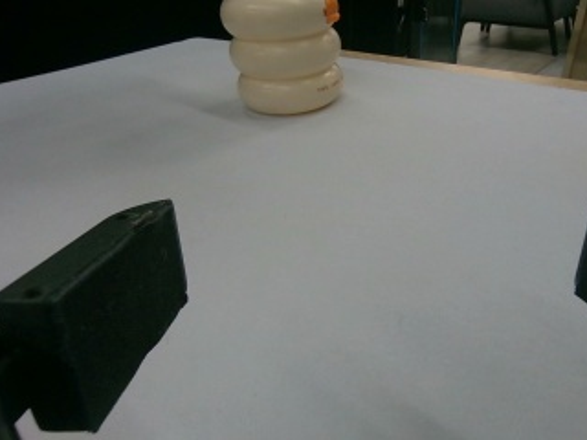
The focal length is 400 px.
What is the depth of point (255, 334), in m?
0.170
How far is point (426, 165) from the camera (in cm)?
27.9
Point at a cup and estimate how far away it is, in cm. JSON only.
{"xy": [287, 63], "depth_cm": 33.9}
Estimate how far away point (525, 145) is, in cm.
29.6
